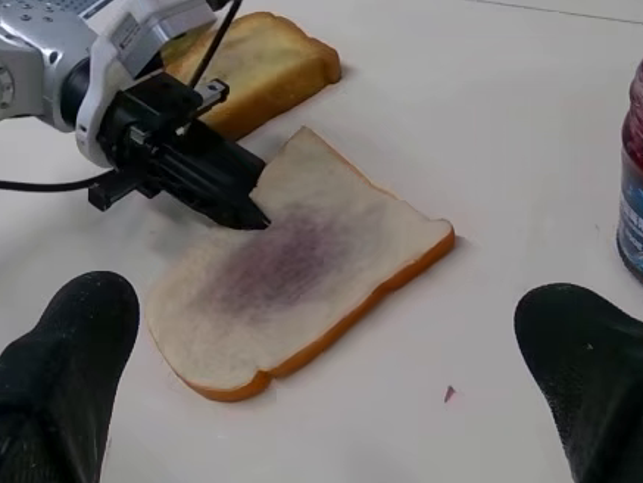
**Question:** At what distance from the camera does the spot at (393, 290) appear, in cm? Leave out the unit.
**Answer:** 26.3

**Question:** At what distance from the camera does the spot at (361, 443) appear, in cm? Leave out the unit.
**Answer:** 22.1

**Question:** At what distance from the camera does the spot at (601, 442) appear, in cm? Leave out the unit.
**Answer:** 7.8

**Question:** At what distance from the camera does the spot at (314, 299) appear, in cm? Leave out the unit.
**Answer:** 26.6

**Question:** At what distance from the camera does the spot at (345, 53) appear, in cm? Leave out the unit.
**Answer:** 41.7

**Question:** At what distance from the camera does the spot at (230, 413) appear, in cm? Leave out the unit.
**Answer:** 24.8

